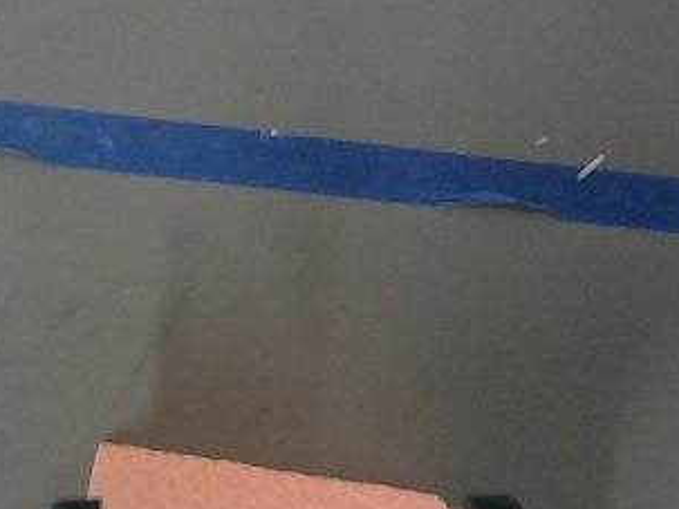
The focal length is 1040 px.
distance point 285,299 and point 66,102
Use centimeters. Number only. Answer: 5.1
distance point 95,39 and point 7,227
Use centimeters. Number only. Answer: 3.5
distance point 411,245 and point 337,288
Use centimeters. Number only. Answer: 1.5
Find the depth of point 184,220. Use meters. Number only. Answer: 0.176
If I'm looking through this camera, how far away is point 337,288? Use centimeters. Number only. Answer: 18.3
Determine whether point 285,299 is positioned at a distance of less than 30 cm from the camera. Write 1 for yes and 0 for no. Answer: 1
